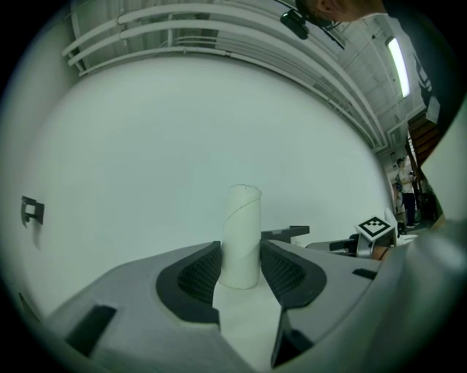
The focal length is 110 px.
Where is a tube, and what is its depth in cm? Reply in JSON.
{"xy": [241, 235], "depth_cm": 10.8}
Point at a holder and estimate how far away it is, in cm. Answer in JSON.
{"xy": [288, 234], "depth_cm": 24.8}
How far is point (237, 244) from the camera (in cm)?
10.7
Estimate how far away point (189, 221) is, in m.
0.282
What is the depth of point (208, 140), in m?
0.379
